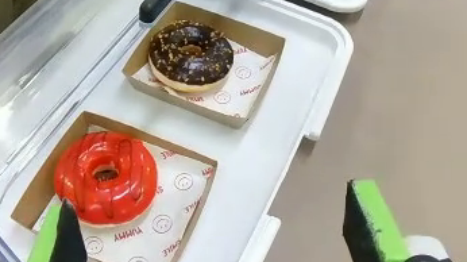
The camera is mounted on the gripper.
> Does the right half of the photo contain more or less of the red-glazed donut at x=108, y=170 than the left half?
less
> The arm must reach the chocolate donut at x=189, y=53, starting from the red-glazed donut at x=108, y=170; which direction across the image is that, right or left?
right
